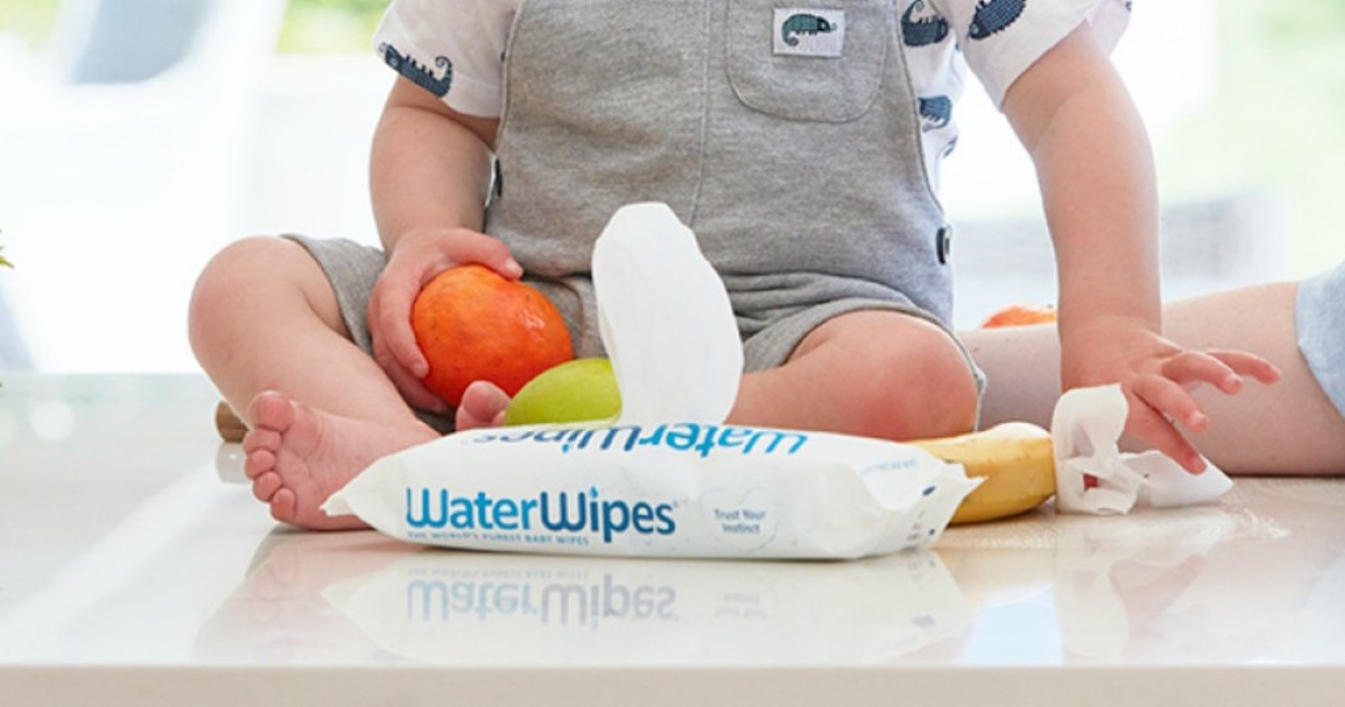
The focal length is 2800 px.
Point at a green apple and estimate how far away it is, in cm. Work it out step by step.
Position in the image: (568, 394)
Opposite edges: (505, 410), (615, 383)
Apparent size = √((615 - 505)² + (410 - 383)²) = 113 px
Real size ≈ 3.8 cm
Distance from the camera = focal length × real size / apparent size = 2800 × 3.8 / 113 = 94.2 cm
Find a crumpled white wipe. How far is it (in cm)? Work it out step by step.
Position in the image: (1113, 467)
Opposite edges: (1051, 427), (1202, 502)
Apparent size = √((1202 - 1051)² + (502 - 427)²) = 169 px
Real size ≈ 5.8 cm
Distance from the camera = focal length × real size / apparent size = 2800 × 5.8 / 169 = 96.1 cm
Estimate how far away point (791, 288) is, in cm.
110.4
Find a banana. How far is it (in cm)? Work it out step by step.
Position in the image: (1000, 469)
Opposite edges: (909, 443), (1055, 475)
Apparent size = √((1055 - 909)² + (475 - 443)²) = 149 px
Real size ≈ 5.0 cm
Distance from the camera = focal length × real size / apparent size = 2800 × 5.0 / 149 = 94.0 cm
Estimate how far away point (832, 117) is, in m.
1.12
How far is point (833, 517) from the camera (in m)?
0.82
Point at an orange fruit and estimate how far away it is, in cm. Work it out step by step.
Position in the image: (486, 331)
Opposite edges: (411, 322), (572, 344)
Apparent size = √((572 - 411)² + (344 - 322)²) = 162 px
Real size ≈ 6.1 cm
Distance from the camera = focal length × real size / apparent size = 2800 × 6.1 / 162 = 105.4 cm
